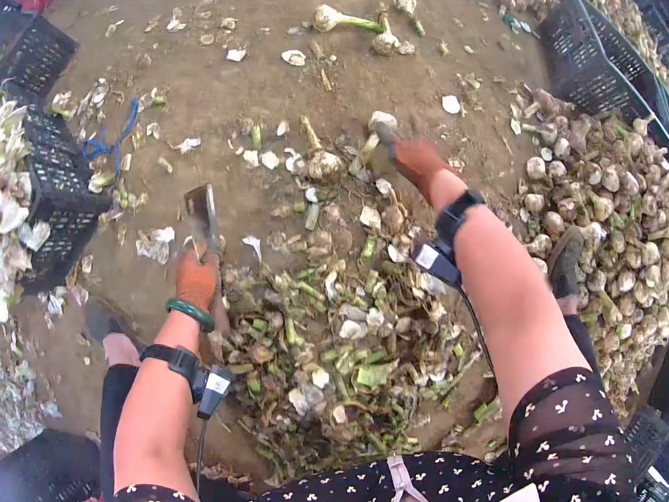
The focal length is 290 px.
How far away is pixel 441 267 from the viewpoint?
1.055 feet

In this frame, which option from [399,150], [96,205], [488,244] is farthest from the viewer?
[96,205]

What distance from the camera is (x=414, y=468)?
205 millimetres

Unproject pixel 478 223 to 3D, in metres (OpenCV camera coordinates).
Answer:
(0.148, -0.028, 0.273)

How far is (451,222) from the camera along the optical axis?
0.307m

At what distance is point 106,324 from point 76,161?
37.4 centimetres

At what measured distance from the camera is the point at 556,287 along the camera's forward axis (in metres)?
0.444

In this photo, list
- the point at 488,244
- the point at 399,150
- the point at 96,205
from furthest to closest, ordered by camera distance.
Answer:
the point at 96,205 → the point at 399,150 → the point at 488,244

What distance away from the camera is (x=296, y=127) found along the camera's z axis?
18.53 inches

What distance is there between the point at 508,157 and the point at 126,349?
2.787 ft

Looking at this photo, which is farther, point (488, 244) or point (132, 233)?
point (132, 233)

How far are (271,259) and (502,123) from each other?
0.539m

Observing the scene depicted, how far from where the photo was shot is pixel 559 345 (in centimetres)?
20.3

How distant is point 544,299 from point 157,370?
39.2 centimetres

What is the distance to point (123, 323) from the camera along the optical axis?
479mm

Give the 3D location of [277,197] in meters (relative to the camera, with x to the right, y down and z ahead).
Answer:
(-0.092, -0.087, 0.467)

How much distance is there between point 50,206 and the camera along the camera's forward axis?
314 mm

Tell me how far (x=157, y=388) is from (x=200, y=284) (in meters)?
0.157

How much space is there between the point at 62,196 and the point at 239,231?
0.346m

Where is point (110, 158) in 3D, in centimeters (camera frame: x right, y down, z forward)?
(-46.6, -20.1, 45.7)

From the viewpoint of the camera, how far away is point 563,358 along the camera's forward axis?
0.653ft

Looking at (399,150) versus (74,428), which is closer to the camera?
(399,150)

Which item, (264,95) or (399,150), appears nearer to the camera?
(399,150)
